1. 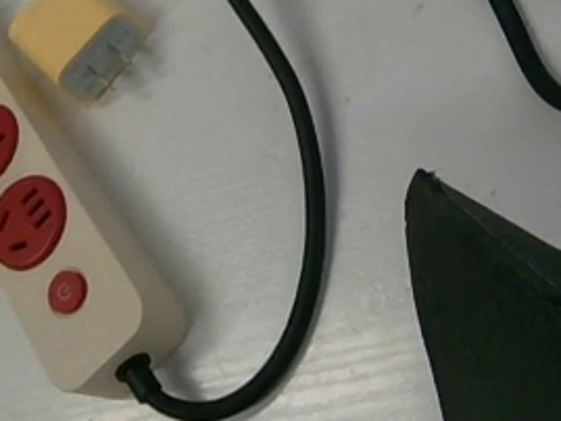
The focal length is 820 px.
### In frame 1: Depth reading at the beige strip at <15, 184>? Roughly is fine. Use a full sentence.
The z-distance from the camera to the beige strip at <15, 184> is 12 inches.

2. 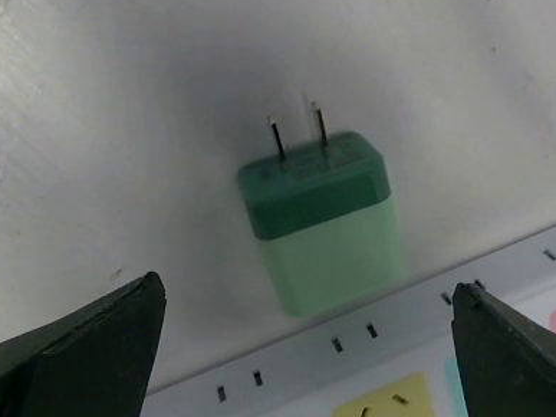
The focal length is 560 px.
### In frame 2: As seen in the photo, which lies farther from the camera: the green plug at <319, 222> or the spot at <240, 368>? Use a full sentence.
Given the green plug at <319, 222> and the spot at <240, 368>, the farther one from the lens is the spot at <240, 368>.

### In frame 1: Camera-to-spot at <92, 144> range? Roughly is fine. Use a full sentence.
The spot at <92, 144> sits 13 inches from the camera.

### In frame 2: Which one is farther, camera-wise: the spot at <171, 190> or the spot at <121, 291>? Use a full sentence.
Comparing the spot at <121, 291> and the spot at <171, 190>, the more distant object is the spot at <171, 190>.

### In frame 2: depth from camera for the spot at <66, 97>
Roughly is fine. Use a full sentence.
The z-distance from the camera to the spot at <66, 97> is 6 inches.

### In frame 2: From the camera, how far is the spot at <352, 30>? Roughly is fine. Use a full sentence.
The spot at <352, 30> is at a depth of 6 inches.

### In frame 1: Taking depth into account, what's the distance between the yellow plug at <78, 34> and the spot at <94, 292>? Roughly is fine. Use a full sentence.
Measured point to point, the yellow plug at <78, 34> and the spot at <94, 292> are 4 inches apart.

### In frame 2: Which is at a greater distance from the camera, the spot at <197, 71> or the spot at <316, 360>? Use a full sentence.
Of the spot at <197, 71> and the spot at <316, 360>, the one farther from the camera is the spot at <316, 360>.

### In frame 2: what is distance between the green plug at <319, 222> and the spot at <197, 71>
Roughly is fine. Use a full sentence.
Going straight from the green plug at <319, 222> to the spot at <197, 71> covers 2 inches.

